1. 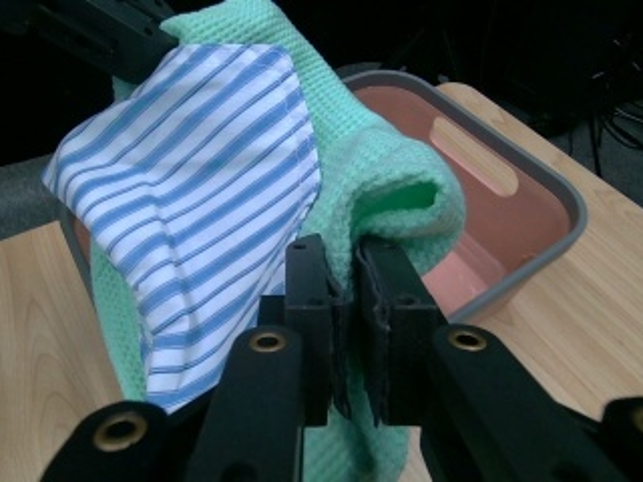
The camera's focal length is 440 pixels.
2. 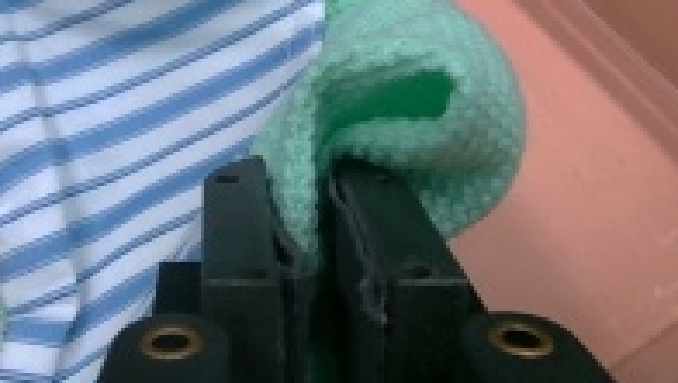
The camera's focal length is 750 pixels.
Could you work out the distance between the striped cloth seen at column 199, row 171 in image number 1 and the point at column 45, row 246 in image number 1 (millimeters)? 251
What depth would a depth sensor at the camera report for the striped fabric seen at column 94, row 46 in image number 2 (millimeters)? 135
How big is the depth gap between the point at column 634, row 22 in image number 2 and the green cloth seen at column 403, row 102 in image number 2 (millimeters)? 165
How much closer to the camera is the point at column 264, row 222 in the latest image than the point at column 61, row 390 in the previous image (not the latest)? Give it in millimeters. 176
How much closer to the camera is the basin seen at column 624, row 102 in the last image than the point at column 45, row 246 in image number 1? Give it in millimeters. 63
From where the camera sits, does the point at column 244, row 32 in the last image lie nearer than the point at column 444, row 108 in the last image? No
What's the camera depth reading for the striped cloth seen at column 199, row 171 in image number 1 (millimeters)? 152
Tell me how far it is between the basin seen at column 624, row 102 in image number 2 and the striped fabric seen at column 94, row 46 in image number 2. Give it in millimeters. 194
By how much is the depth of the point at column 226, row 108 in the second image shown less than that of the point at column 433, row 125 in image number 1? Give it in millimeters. 205
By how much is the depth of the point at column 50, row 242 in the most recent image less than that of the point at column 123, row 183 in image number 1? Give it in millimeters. 34
